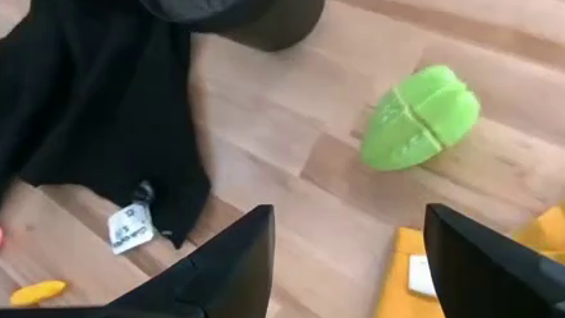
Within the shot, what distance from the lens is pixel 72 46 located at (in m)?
0.39

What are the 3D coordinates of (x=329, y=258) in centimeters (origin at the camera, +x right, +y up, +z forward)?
(3.4, -7.0, 29.2)

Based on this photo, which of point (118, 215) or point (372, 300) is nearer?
point (372, 300)

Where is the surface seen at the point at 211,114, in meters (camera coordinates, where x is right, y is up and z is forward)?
(-0.059, 0.038, 0.353)

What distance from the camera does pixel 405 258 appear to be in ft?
0.84

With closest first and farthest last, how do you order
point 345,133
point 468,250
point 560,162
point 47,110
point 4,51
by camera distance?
point 468,250, point 560,162, point 345,133, point 47,110, point 4,51

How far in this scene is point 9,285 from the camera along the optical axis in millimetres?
430

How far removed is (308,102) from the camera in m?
0.32

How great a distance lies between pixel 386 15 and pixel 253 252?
261 mm

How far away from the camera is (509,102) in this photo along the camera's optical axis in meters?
0.25

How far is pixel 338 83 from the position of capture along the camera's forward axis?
0.31 m

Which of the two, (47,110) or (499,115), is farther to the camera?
(47,110)

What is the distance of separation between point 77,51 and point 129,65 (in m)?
0.05

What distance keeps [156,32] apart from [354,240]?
0.24 m

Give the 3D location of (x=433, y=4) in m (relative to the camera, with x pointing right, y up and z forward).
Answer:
(0.108, 0.110, 0.283)

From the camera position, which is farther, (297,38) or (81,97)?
(81,97)

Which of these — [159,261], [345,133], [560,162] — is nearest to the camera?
[560,162]

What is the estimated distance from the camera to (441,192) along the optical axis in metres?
0.27

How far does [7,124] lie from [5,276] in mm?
152

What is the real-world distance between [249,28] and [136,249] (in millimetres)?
218

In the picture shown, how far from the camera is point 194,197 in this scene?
1.109 ft

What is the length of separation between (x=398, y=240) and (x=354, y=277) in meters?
0.04

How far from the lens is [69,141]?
0.37 meters
